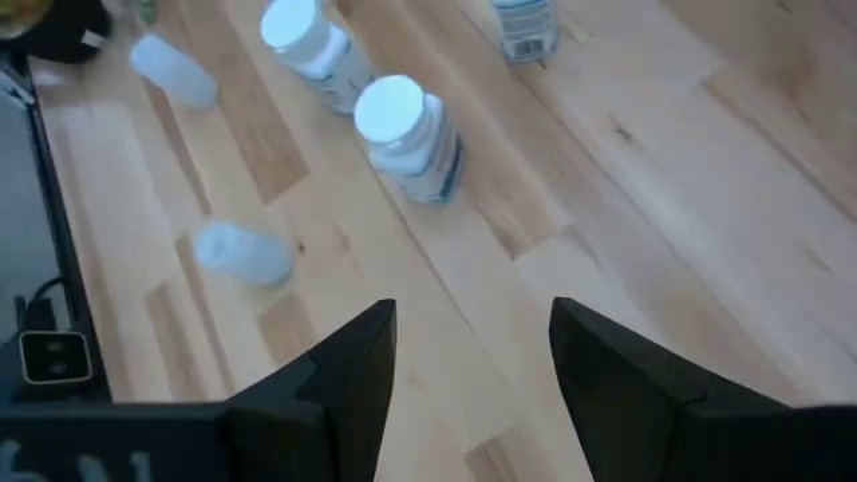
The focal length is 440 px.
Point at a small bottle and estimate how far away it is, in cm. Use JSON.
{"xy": [540, 28], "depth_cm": 27.7}
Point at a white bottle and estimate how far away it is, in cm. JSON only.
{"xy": [406, 127], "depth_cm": 22.3}
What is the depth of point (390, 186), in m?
0.31
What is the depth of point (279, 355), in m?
0.31
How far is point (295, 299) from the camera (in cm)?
31.4
